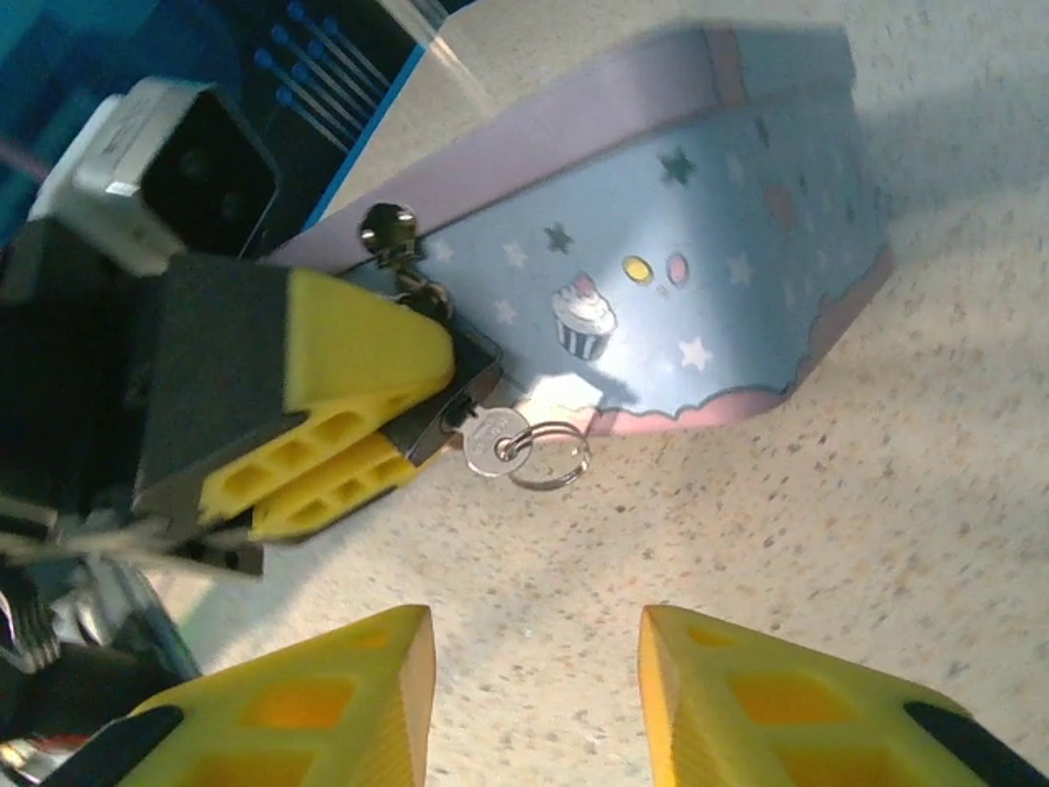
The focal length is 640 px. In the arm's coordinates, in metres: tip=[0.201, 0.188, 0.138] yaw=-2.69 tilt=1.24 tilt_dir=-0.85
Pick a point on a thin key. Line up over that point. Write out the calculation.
Thin key: pixel (485, 427)
Going straight down, the gripper lands at: (837, 764)
Error right in the image: about -0.025 m
Error up in the image: about 0.059 m
Image right, in the arm's axes = (cos(yaw), sin(yaw)) = (cos(-2.69), sin(-2.69)) = (-0.900, -0.436)
Image up, in the arm's axes = (-sin(yaw), cos(yaw)) = (0.436, -0.900)
Move = error right * image right + error up * image up = -0.025 * (-0.900, -0.436) + 0.059 * (0.436, -0.900) = (0.048, -0.042) m
Target = tip + move = (0.201, 0.188) + (0.048, -0.042) = (0.249, 0.146) m
Length of the move = sqrt(0.048^2 + (-0.042)^2) = 0.064 m
Already lined up (within 0.02 m)? 0.064 >= 0.02, so no
